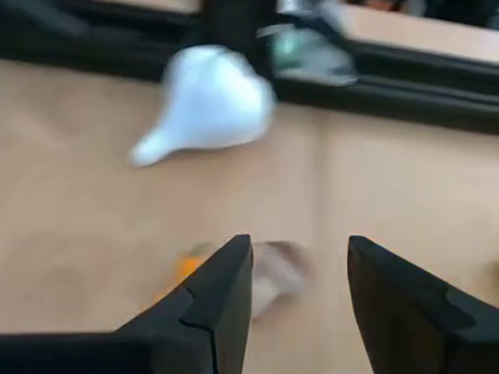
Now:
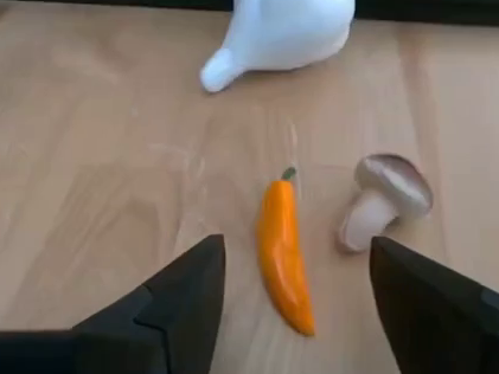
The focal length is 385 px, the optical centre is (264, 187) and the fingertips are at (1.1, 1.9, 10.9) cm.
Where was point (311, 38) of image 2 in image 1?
[233, 129]
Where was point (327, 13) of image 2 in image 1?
[247, 112]
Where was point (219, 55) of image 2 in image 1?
[153, 135]
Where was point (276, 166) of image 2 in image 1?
[193, 239]
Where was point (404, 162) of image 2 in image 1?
[291, 249]
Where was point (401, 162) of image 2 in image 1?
[288, 250]
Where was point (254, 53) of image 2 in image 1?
[183, 137]
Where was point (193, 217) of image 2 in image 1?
[117, 284]
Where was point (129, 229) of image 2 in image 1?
[57, 294]
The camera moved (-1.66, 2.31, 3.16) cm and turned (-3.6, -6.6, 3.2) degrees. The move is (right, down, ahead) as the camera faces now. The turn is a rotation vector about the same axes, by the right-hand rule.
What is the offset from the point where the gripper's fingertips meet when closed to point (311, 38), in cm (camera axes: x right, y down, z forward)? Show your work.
Match in image 1: (233, 129)
Lens distortion: small
Corrected for the turn = (233, 129) rotated by (3.6, 6.6, -3.2) degrees = (273, 105)
Disparity in y = 105 - 38 = 67 px
Pixels from centre = 105 - 187 = -82 px
Depth = (focal length * move down - pixels from centre * move ahead) / disparity = (385 * 2.31 - (-82) * 3.16) / 67 = (889.35 - (-259.12)) / 67 = 1148.47 / 67 = 17.1 cm
Right of the camera = (x - centre x) * depth / focal length = (311 - 264) * 17.1 / 385 = 2.1 cm
Down from the camera = (y - centre y) * depth / focal length = (38 - 187) * 17.1 / 385 = -6.6 cm
Offset = (right, down, depth) - fingertips = (2.1, -6.6, 17.1) - (1.1, 1.9, 10.9) = (1.0, -8.5, 6.2) cm
Between the fingers? no
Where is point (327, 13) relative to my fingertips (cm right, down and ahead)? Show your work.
Match in image 1: (247, 112)
Lens distortion: small
Corrected for the turn = (247, 112) rotated by (3.6, 6.6, -3.2) degrees = (287, 86)
Disparity in y = 86 - 13 = 73 px
Pixels from centre = 86 - 187 = -101 px
Depth = (focal length * move down - pixels from centre * move ahead) / disparity = (385 * 2.31 - (-101) * 3.16) / 73 = (889.35 - (-319.16)) / 73 = 1208.51 / 73 = 16.6 cm
Right of the camera = (x - centre x) * depth / focal length = (327 - 264) * 16.6 / 385 = 2.7 cm
Down from the camera = (y - centre y) * depth / focal length = (13 - 187) * 16.6 / 385 = -7.5 cm
Offset = (right, down, depth) - fingertips = (2.7, -7.5, 16.6) - (1.1, 1.9, 10.9) = (1.6, -9.4, 5.7) cm
Between the fingers? no
